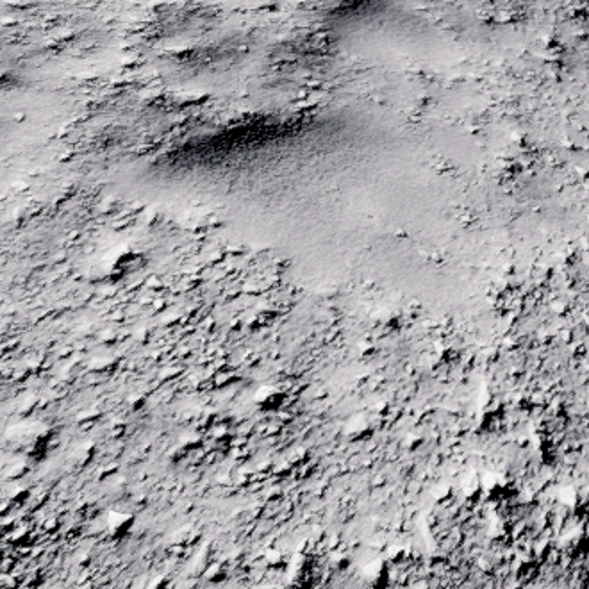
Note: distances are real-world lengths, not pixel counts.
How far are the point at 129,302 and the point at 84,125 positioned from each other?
3.49ft

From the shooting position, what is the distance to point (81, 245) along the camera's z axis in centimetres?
242

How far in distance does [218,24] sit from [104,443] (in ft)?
8.62

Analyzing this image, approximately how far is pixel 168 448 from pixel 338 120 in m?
1.98

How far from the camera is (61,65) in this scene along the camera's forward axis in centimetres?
303

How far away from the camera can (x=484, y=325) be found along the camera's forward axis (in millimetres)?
2510

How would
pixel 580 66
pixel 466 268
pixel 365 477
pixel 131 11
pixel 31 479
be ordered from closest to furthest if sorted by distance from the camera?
pixel 31 479 < pixel 365 477 < pixel 466 268 < pixel 131 11 < pixel 580 66

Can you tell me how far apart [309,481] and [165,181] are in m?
1.50

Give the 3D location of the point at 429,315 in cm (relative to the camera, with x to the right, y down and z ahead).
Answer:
(60, 8, 249)

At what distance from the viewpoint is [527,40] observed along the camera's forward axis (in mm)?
3989

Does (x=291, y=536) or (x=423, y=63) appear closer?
(x=291, y=536)

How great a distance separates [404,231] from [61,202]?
157 cm

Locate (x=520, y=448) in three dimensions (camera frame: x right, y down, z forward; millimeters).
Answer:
(877, 586, 2218)

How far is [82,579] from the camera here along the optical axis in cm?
178

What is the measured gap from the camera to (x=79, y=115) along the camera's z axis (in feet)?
9.31

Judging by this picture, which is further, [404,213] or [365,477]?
[404,213]

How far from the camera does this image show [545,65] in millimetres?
3837

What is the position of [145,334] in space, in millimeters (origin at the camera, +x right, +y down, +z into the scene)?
(-565, 142, 2237)

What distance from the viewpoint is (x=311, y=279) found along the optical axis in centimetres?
250

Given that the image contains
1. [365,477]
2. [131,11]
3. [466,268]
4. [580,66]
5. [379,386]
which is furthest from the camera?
[580,66]

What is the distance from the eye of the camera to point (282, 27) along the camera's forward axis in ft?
11.6

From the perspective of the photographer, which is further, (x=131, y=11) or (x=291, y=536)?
(x=131, y=11)

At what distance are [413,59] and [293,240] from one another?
180cm
